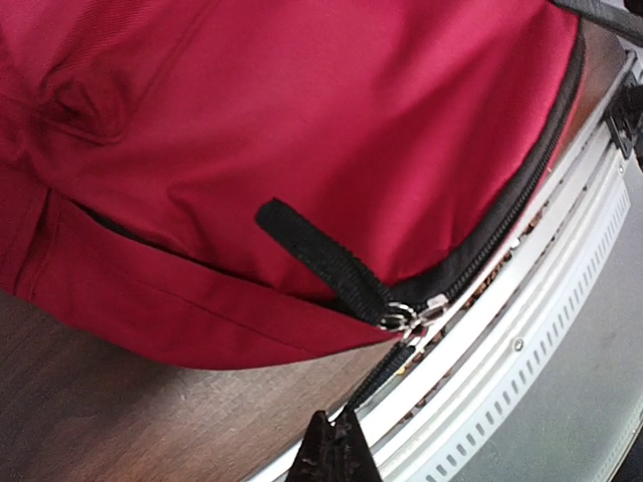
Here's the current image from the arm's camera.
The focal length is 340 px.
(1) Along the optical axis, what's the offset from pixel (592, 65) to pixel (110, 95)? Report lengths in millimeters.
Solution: -184 mm
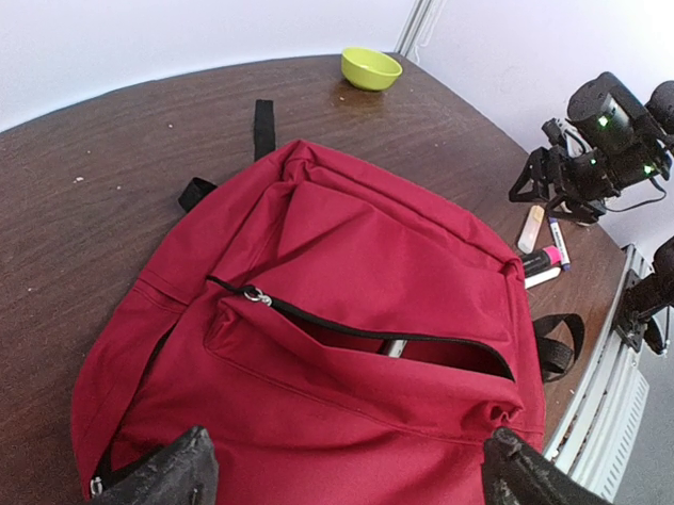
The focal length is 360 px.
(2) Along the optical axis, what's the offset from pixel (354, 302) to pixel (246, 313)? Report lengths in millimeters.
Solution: -42 mm
